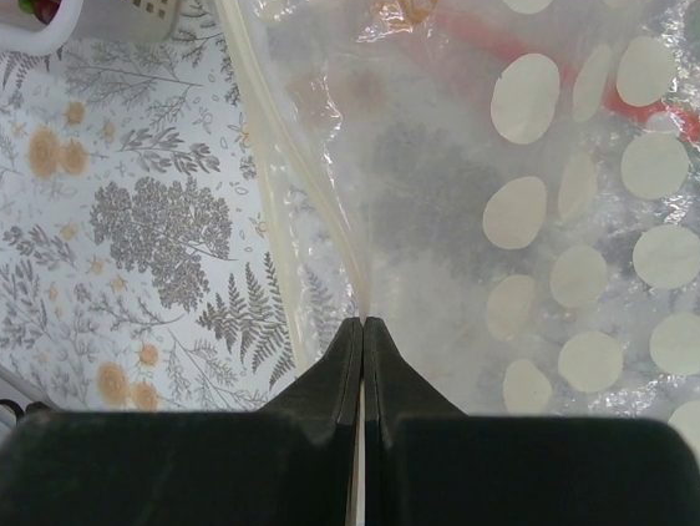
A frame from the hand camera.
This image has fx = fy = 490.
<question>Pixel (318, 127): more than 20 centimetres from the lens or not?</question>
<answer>yes</answer>
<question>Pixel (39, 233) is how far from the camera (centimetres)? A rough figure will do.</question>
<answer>47 centimetres</answer>
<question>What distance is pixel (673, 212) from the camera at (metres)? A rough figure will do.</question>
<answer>0.25 metres</answer>
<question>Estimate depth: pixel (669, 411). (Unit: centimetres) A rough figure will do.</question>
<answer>25 centimetres</answer>
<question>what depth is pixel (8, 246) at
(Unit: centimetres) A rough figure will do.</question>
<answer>49 centimetres</answer>
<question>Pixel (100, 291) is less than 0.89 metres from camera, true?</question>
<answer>yes</answer>
